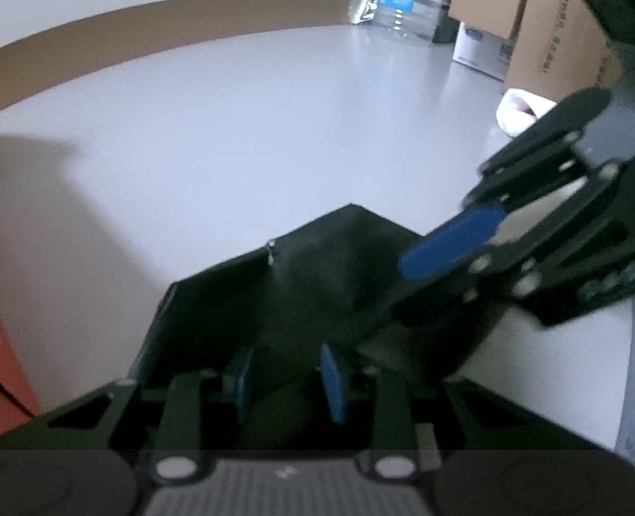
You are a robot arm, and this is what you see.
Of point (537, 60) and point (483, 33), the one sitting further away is point (483, 33).
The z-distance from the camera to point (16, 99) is 34 centimetres.
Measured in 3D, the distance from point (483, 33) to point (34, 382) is 82 centimetres.
